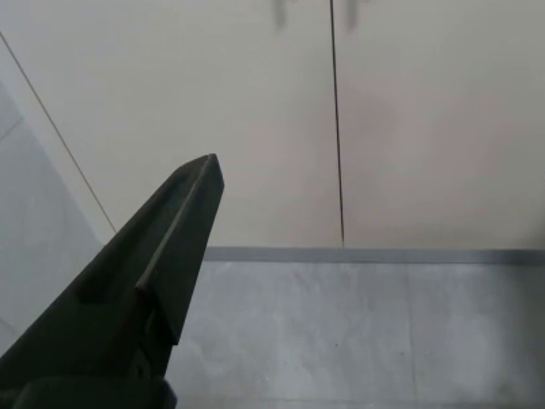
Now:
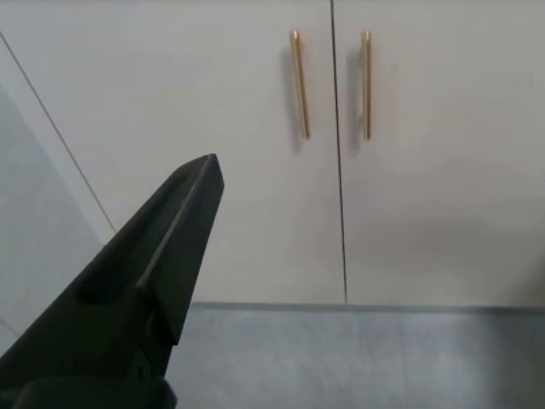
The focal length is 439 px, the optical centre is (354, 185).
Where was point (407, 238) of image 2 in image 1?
[414, 154]
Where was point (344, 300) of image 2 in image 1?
[341, 244]
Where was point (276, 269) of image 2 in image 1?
[260, 200]
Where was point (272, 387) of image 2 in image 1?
[257, 343]
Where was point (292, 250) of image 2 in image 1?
[278, 173]
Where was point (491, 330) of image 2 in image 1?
[506, 278]
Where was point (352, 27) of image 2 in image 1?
out of view
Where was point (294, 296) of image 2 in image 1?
[282, 237]
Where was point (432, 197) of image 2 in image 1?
[446, 95]
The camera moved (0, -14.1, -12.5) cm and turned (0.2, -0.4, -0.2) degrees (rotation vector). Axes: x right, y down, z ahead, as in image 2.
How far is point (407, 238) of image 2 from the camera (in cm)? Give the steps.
Match in image 1: (414, 154)
Lens distortion: small
With the camera's turn undone = (414, 154) rotated by (-0.2, 0.4, 0.2) degrees = (417, 156)
Shift in y = 156 − 238 = -82 px
Pixels from centre = 156 − 185 = -29 px
Depth = (focal length × move down − pixels from centre × move ahead) ÷ shift = (439 × (-14.1) − (-29) × (-12.5)) ÷ (-82) = (-6189.9 − 362.5) ÷ (-82) = -6552.4 ÷ (-82) = 79.9 cm
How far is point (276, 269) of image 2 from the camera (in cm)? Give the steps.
Match in image 1: (260, 200)
Lens distortion: small
With the camera's turn undone = (260, 200) rotated by (-0.2, 0.4, 0.2) degrees = (263, 201)
Shift in y = 201 − 269 = -68 px
Pixels from centre = 201 − 185 = 16 px
Depth = (focal length × move down − pixels from centre × move ahead) ÷ shift = (439 × (-14.1) − 16 × (-12.5)) ÷ (-68) = (-6189.9 − (-200)) ÷ (-68) = -5989.9 ÷ (-68) = 88.1 cm
